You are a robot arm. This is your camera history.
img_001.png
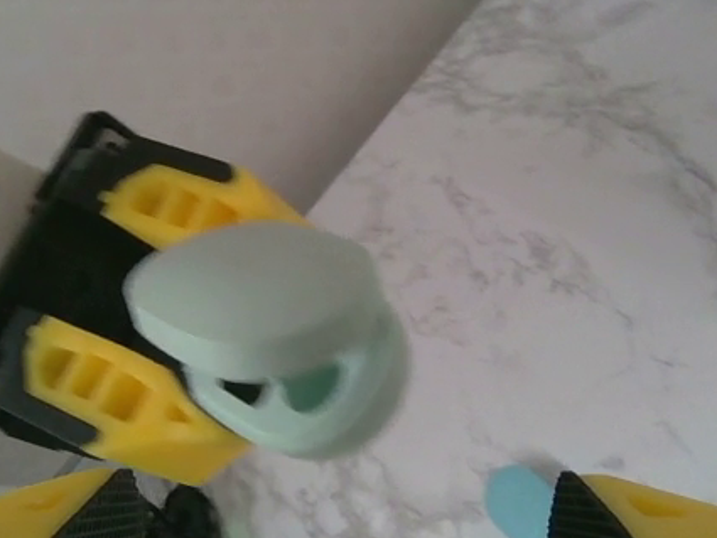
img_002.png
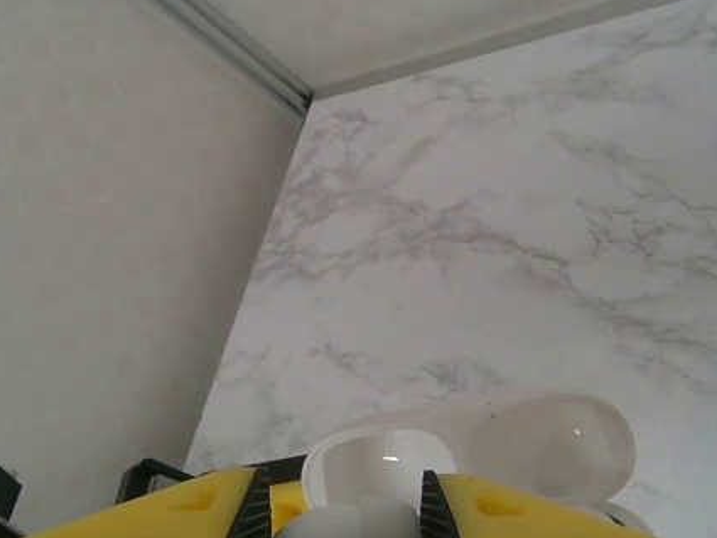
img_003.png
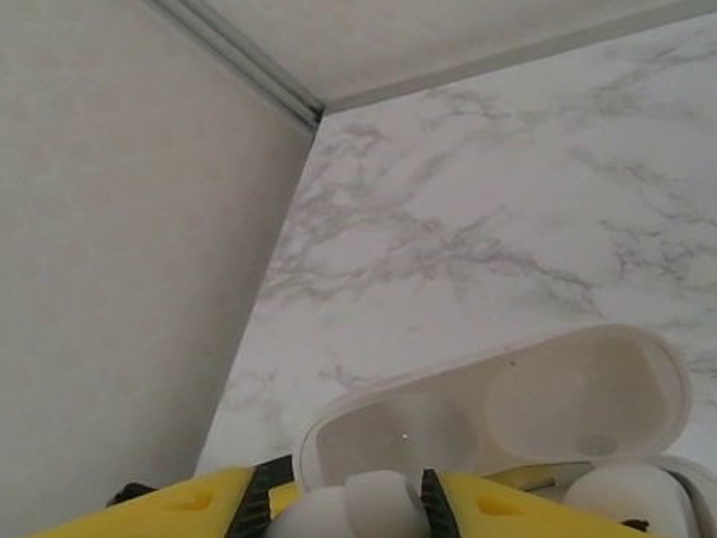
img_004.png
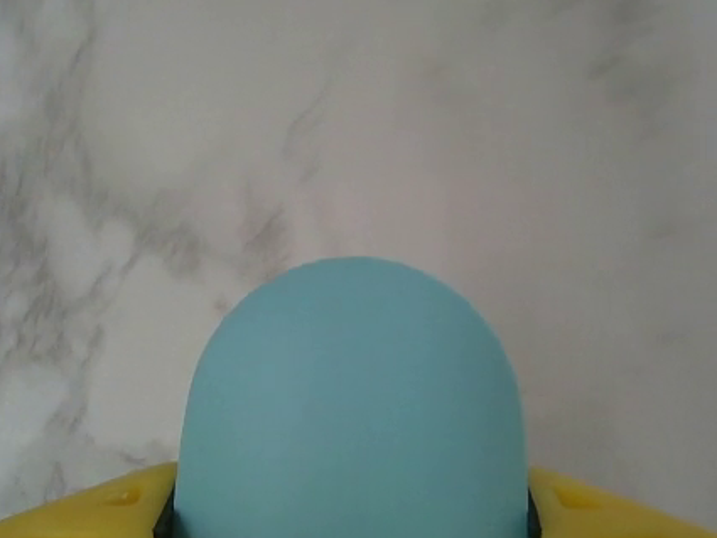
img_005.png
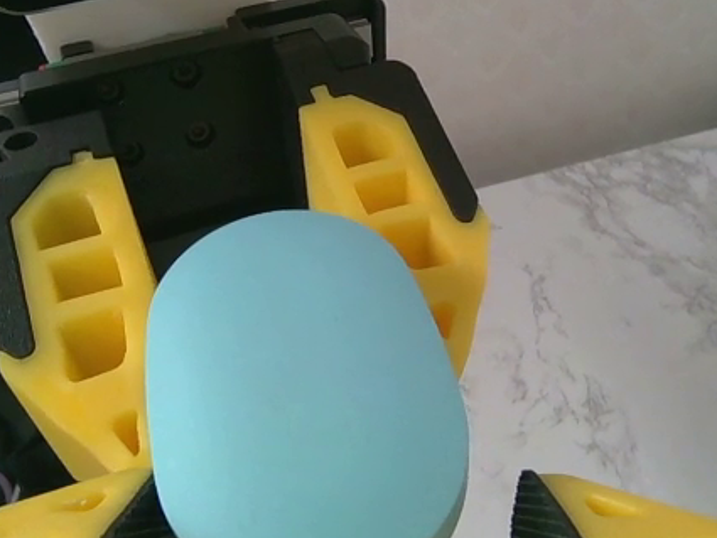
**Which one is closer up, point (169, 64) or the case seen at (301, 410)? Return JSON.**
{"estimate": "case seen at (301, 410)"}

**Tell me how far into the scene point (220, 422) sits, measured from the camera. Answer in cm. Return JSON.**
{"estimate_cm": 8}

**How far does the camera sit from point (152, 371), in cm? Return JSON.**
{"estimate_cm": 9}

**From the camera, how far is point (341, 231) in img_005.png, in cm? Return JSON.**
{"estimate_cm": 10}

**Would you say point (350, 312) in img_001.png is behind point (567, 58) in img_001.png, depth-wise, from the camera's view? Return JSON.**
{"estimate": false}

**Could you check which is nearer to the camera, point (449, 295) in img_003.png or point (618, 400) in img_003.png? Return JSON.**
{"estimate": "point (618, 400) in img_003.png"}

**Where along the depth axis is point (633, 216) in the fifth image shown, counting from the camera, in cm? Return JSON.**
{"estimate_cm": 64}

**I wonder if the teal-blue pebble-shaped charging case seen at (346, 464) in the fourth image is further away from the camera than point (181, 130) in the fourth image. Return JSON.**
{"estimate": false}

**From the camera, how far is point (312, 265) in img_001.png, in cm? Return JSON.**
{"estimate_cm": 12}

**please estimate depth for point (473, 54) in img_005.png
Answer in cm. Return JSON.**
{"estimate_cm": 70}

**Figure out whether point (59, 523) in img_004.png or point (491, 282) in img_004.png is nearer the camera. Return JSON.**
{"estimate": "point (59, 523) in img_004.png"}

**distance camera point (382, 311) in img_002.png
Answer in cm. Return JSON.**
{"estimate_cm": 62}

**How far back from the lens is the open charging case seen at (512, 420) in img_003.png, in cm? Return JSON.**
{"estimate_cm": 10}

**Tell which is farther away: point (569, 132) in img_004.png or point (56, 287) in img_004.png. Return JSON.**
{"estimate": "point (569, 132) in img_004.png"}

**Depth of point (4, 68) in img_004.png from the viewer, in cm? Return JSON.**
{"estimate_cm": 22}

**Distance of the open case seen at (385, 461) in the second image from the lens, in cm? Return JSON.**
{"estimate_cm": 13}

